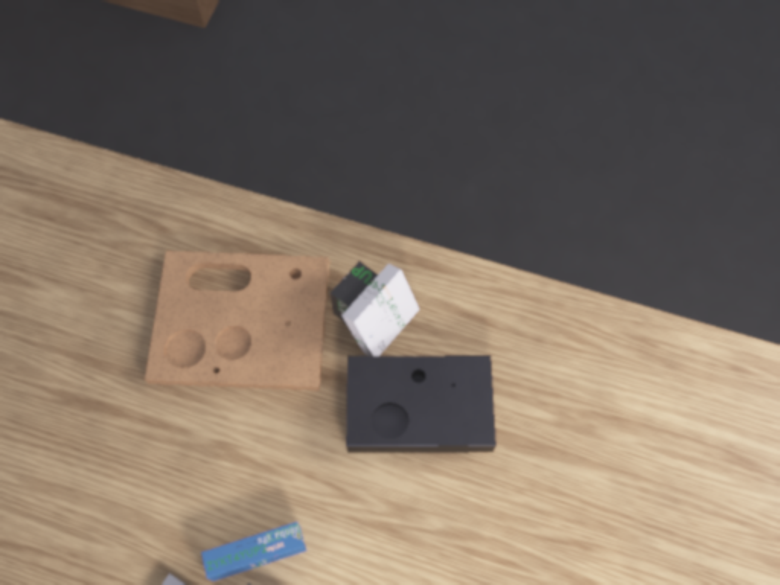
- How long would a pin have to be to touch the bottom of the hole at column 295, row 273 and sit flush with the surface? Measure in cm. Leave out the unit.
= 1.3
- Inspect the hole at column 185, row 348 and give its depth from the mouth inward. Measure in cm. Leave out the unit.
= 0.7
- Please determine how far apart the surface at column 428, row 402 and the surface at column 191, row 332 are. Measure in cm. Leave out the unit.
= 28.4
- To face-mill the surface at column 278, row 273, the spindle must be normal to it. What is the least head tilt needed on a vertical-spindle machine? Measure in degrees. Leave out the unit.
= 0
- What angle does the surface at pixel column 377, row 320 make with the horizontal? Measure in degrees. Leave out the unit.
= 68
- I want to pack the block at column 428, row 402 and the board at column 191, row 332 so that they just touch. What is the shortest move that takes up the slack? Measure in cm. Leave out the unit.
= 3.1
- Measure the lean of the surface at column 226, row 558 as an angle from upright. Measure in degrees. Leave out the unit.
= 90
